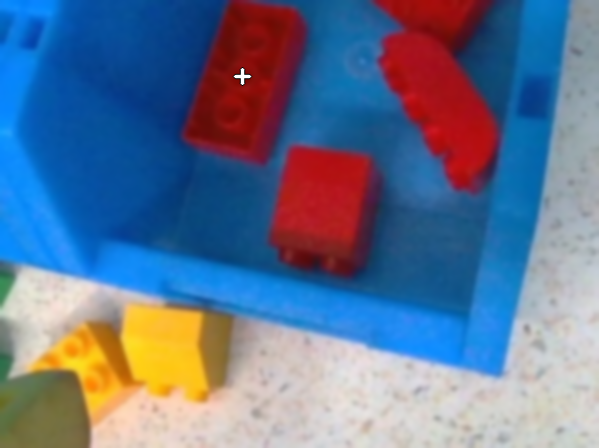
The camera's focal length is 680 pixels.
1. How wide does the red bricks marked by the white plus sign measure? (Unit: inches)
1.5
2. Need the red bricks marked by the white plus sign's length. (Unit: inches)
2.6
